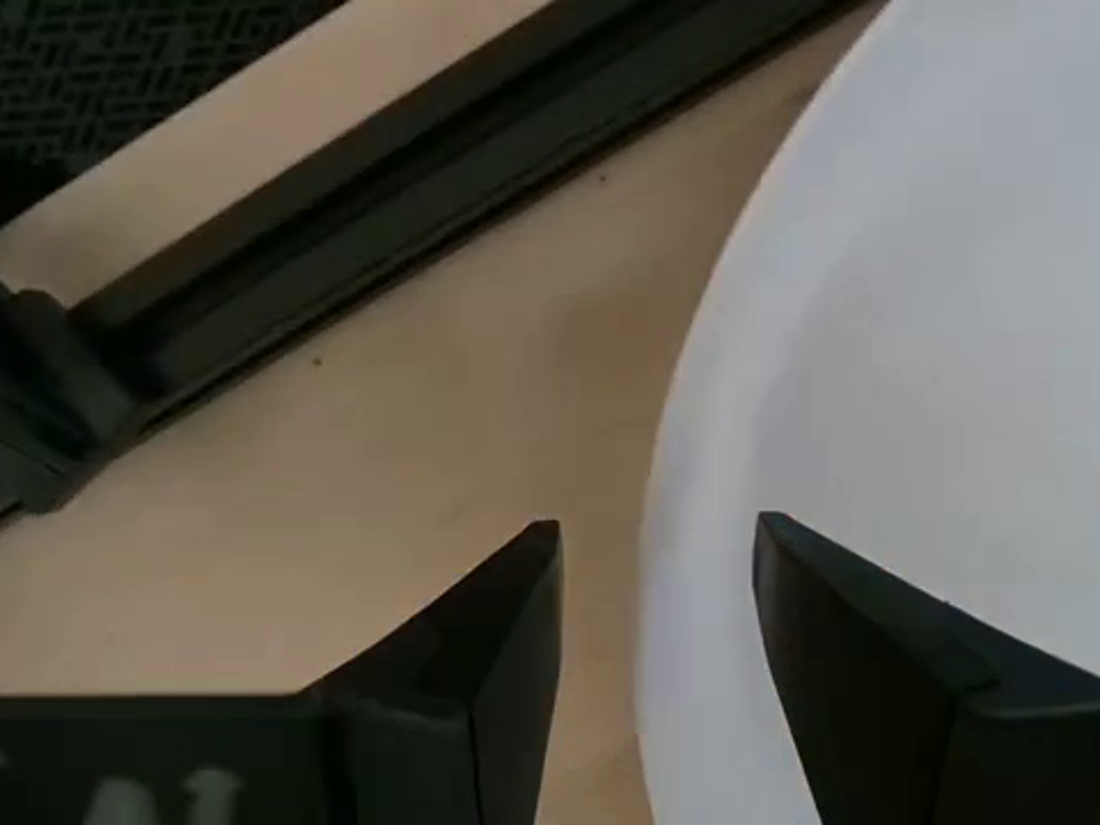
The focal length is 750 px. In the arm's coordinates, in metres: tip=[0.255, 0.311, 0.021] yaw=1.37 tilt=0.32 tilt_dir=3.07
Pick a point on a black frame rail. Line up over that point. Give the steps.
Black frame rail: pixel (601, 65)
Going straight down, the gripper lands at: (651, 540)
Offset right in the picture ≈ -0.008 m
Offset up in the picture ≈ 0.069 m
Picture right, in the arm's axes = (cos(yaw), sin(yaw)) = (cos(1.37), sin(1.37)) = (0.199, 0.980)
Picture up, in the arm's axes = (-sin(yaw), cos(yaw)) = (-0.980, 0.199)
Move = offset right × picture right + offset up × picture up = -0.008 × (0.199, 0.980) + 0.069 × (-0.980, 0.199) = (-0.069, 0.006) m
Goal = tip + move = (0.255, 0.311) + (-0.069, 0.006) = (0.186, 0.317) m
Length of the move = √((-0.069)² + 0.006²) = 0.069 m
Lined up to begin with (within 0.02 m)? 0.069 ≥ 0.02, so no
